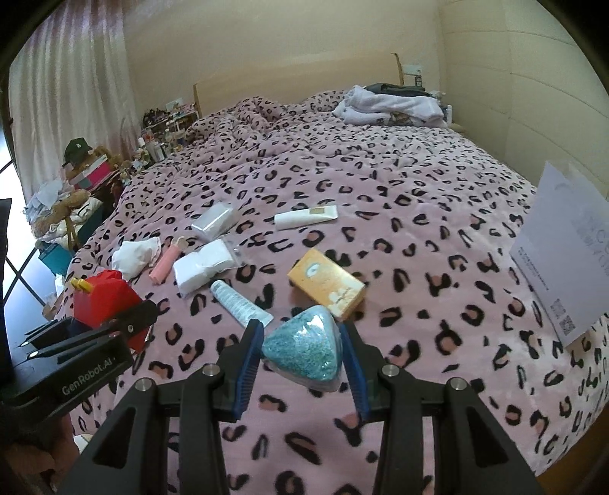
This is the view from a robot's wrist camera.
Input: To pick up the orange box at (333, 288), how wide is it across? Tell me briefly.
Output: Maybe 0.048 metres.
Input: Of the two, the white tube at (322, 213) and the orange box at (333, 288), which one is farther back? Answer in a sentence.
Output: The white tube, it's more distant.
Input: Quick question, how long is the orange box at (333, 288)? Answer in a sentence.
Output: I'd say 0.084 metres.
